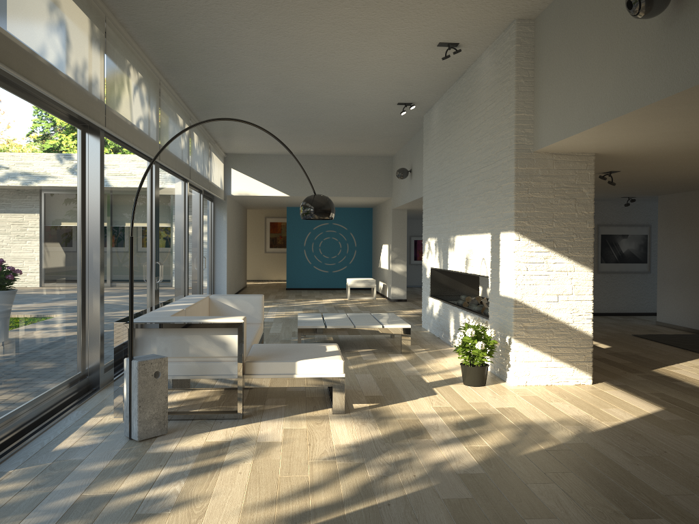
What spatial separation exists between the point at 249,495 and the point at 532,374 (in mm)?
3014

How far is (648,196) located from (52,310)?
8.51m

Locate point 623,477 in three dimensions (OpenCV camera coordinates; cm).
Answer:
(138, 112, 305)

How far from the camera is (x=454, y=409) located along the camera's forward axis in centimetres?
432

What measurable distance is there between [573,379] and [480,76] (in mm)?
3012

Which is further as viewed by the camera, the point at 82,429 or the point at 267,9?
the point at 267,9

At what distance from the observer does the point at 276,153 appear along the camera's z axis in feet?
40.4

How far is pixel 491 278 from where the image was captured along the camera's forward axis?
18.3 feet

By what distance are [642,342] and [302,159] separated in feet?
24.7

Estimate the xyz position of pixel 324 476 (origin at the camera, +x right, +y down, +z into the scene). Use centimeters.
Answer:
(-12, 111, 303)

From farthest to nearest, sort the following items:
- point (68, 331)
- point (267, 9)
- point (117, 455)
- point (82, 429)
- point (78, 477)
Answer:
1. point (267, 9)
2. point (68, 331)
3. point (82, 429)
4. point (117, 455)
5. point (78, 477)

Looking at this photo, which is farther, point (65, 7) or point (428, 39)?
point (428, 39)

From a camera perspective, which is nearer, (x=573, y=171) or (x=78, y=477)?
(x=78, y=477)

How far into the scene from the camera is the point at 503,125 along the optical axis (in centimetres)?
530

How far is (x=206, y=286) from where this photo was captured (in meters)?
11.8

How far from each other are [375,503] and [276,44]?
4.35 m

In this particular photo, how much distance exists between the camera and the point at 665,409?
435 centimetres

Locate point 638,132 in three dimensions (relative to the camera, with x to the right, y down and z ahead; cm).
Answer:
(200, -84, 418)

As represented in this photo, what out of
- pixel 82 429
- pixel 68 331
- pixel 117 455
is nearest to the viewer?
pixel 117 455

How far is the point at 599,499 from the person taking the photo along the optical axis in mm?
2772

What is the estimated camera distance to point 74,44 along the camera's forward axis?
418 centimetres

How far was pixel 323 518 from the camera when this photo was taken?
2561 mm

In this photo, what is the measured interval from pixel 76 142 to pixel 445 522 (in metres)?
3.82
